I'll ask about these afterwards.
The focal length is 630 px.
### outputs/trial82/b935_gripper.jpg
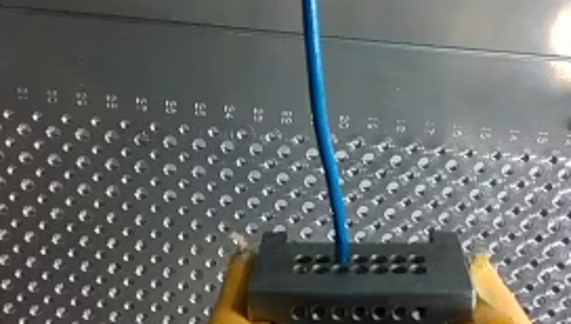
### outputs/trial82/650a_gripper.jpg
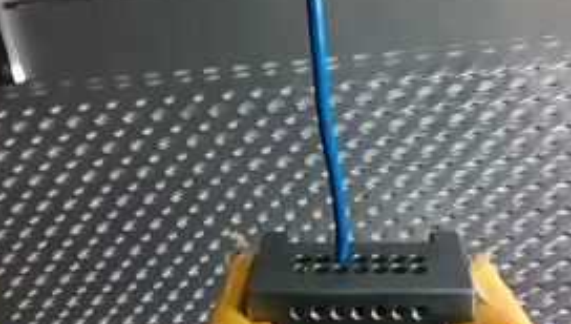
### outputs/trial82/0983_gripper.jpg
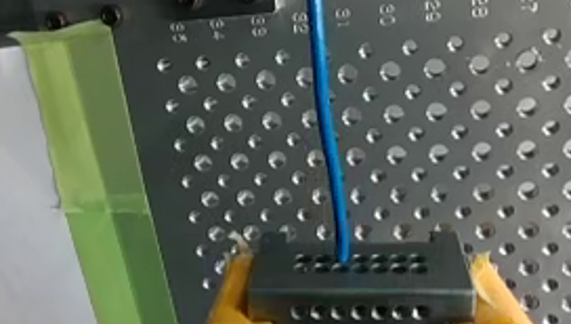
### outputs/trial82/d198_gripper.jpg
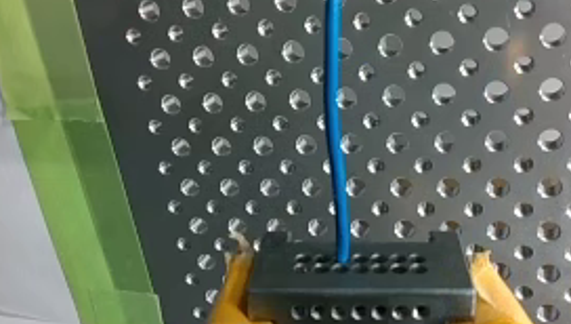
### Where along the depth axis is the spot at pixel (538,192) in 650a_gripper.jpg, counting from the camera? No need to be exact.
42 centimetres

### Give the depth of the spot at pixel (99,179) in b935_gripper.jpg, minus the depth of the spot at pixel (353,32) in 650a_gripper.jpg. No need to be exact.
6 centimetres

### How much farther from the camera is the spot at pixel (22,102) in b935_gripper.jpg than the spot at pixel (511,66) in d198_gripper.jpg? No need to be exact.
22 centimetres

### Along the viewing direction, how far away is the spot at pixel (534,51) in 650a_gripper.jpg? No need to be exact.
39 centimetres

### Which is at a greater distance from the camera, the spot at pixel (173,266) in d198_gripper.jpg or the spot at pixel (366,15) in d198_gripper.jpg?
the spot at pixel (173,266) in d198_gripper.jpg

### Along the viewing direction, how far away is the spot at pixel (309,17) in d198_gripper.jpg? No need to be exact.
25 centimetres

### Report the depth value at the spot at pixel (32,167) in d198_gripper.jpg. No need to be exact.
33 centimetres

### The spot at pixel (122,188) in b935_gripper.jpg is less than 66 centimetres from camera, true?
yes

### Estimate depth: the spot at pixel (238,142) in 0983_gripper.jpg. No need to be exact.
32 centimetres

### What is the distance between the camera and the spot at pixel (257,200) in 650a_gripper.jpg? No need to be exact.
45 centimetres

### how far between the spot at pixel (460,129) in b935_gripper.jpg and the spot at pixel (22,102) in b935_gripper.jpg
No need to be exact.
30 centimetres

